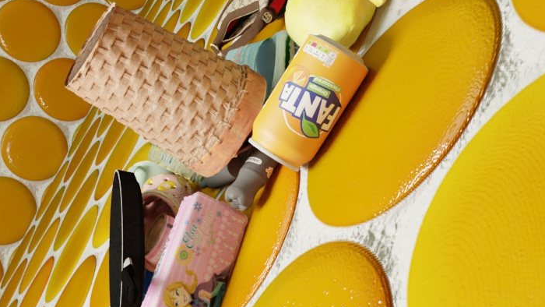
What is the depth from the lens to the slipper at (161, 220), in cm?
106.7
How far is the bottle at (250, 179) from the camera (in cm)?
88.8
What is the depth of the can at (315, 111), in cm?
80.3
